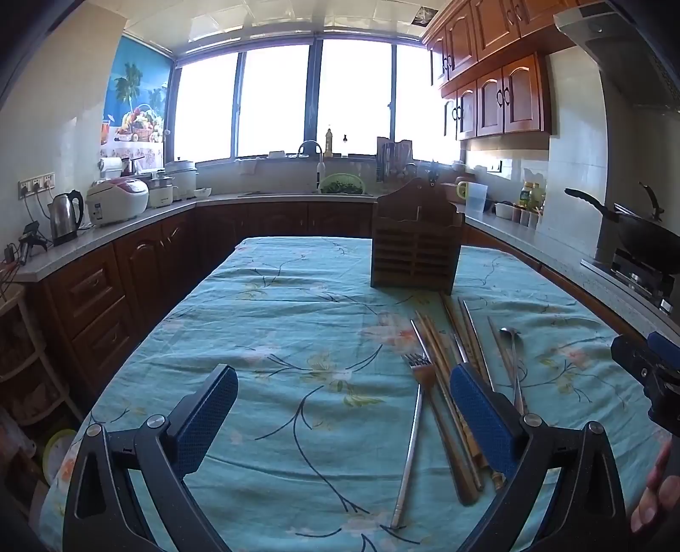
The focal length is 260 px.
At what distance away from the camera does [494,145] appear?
4.721ft

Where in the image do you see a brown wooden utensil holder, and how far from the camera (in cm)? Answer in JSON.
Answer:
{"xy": [415, 246], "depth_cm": 42.4}

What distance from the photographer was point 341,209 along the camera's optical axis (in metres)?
1.489

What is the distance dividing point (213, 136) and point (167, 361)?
224.8 cm

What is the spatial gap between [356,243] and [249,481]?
2.015ft

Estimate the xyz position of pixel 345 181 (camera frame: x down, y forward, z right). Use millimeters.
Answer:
(-773, 1756, 26)

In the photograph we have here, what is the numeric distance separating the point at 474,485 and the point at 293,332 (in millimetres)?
264

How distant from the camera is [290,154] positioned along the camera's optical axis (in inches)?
73.32

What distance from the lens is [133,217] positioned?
3.246 ft

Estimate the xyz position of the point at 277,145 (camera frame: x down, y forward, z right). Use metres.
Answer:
(-1.161, 1.841, -0.508)

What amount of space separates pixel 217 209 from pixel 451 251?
1.457m

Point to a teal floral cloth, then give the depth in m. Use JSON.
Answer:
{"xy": [276, 340], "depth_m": 0.312}

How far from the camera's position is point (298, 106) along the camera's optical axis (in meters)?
1.715

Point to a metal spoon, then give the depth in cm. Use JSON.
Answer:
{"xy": [512, 365], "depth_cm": 25.5}

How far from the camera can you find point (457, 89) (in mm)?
1428

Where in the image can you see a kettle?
(66,217)

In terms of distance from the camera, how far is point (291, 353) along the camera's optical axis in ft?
0.956

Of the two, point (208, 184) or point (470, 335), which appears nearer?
point (470, 335)

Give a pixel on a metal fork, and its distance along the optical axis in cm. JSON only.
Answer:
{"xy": [415, 421], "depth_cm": 20.7}

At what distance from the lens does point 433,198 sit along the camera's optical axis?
43.7cm

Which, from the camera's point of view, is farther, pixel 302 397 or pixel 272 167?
pixel 272 167

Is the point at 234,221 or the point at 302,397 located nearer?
the point at 302,397
